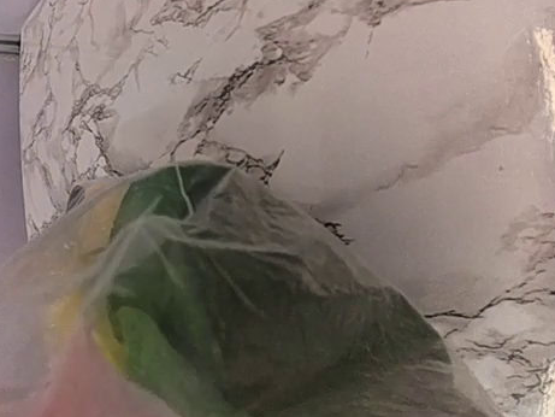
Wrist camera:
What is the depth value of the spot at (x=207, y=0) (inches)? 9.4 in
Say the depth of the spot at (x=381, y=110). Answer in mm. 176 mm
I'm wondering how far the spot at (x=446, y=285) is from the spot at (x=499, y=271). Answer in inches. 0.9 in
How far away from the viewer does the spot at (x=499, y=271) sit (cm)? 14.8 cm
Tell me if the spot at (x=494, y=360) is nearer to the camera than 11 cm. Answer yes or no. no
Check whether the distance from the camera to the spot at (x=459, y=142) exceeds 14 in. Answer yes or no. no
